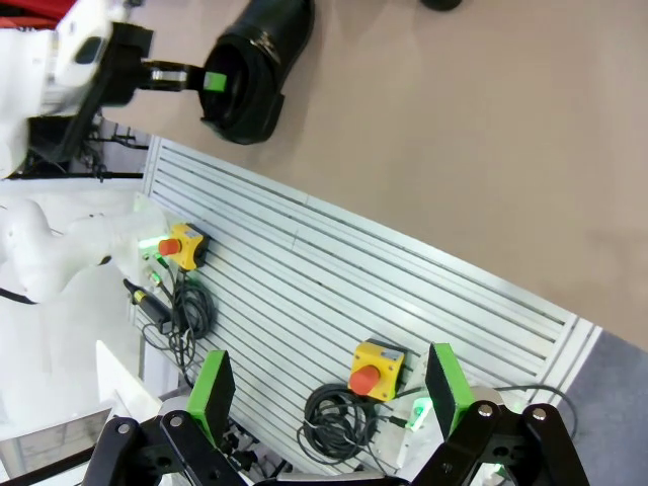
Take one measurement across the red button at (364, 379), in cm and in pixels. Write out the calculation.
Physical size ≈ 4.9 cm
Edge pixels: (353, 391), (376, 368)
Size in the image = sqrt((376 - 353)^2 + (391 - 368)^2) = 33 px
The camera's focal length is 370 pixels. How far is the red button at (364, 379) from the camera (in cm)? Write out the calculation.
Distance from the camera = focal length * physical size / size in the image = 370 * 4.9 / 33 = 54.9 cm
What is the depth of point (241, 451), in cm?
80.9
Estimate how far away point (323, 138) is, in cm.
46.0
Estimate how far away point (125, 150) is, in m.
2.295
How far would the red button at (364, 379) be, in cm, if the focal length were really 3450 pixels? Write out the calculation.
Distance from the camera = focal length * physical size / size in the image = 3450 * 4.9 / 33 = 512.3 cm
